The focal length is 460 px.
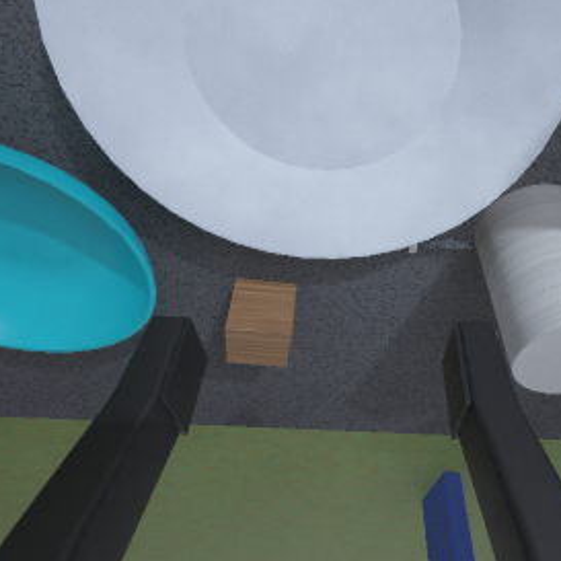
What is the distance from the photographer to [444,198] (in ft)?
0.69

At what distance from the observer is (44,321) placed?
0.32 metres

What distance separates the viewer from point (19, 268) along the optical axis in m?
0.31

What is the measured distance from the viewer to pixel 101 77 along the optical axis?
0.19 metres

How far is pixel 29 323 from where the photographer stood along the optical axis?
319 millimetres

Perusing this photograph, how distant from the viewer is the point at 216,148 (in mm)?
219

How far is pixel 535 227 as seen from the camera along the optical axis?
0.20 m

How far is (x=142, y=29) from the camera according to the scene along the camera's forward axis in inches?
7.05
